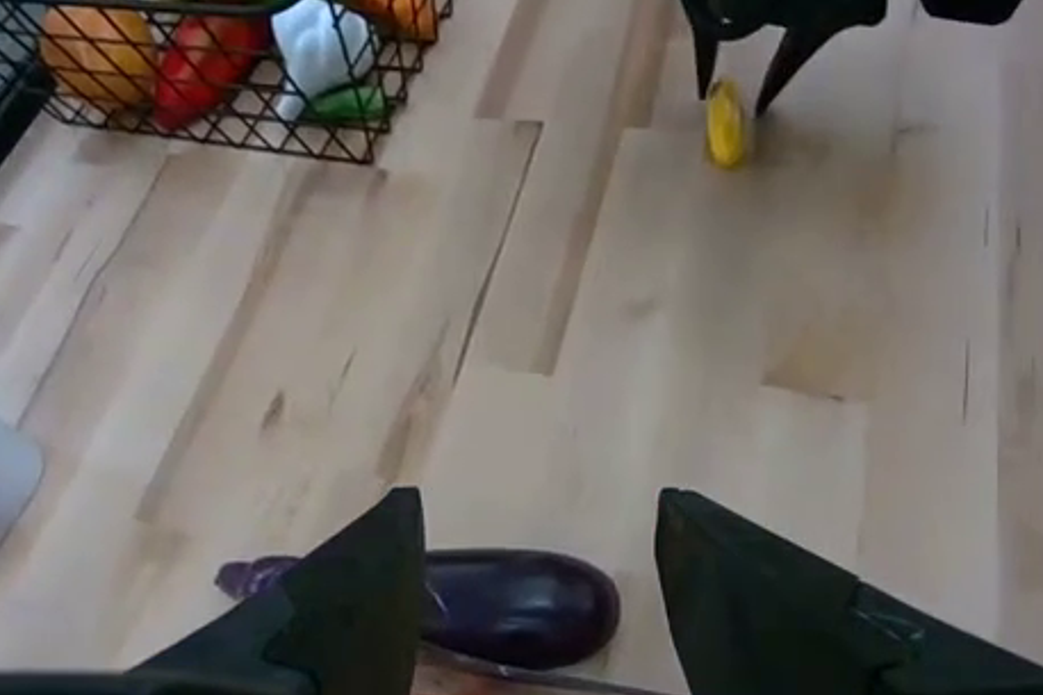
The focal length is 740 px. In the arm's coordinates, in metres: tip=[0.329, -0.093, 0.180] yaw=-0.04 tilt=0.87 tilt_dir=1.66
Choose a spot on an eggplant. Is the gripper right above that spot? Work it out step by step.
Eggplant: at (522, 609)
Going straight down, the gripper lands at: (583, 691)
Error right in the picture ≈ -0.018 m
Error up in the picture ≈ 0.022 m
Picture right, in the arm's axes = (cos(yaw), sin(yaw)) = (cos(-0.04), sin(-0.04)) = (0.999, -0.040)
Picture up, in the arm's axes = (-sin(yaw), cos(yaw)) = (0.040, 0.999)
Move = error right * picture right + error up * picture up = -0.018 * (0.999, -0.040) + 0.022 * (0.040, 0.999) = (-0.017, 0.023) m
Goal = tip + move = (0.329, -0.093) + (-0.017, 0.023) = (0.312, -0.070) m
Length of the move = sqrt((-0.017)^2 + 0.023^2) = 0.029 m
Lined up (within 0.02 m)? 0.029 >= 0.02, so no
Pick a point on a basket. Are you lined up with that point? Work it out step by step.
Basket: at (299, 64)
Going straight down, the gripper lands at: (583, 691)
Error right in the picture ≈ -0.136 m
Error up in the picture ≈ 0.332 m
Picture right, in the arm's axes = (cos(yaw), sin(yaw)) = (cos(-0.04), sin(-0.04)) = (0.999, -0.040)
Picture up, in the arm's axes = (-sin(yaw), cos(yaw)) = (0.040, 0.999)
Move = error right * picture right + error up * picture up = -0.136 * (0.999, -0.040) + 0.332 * (0.040, 0.999) = (-0.123, 0.337) m
Goal = tip + move = (0.329, -0.093) + (-0.123, 0.337) = (0.206, 0.244) m
Length of the move = sqrt((-0.123)^2 + 0.337^2) = 0.359 m
Lined up (within 0.02 m)? 0.359 >= 0.02, so no
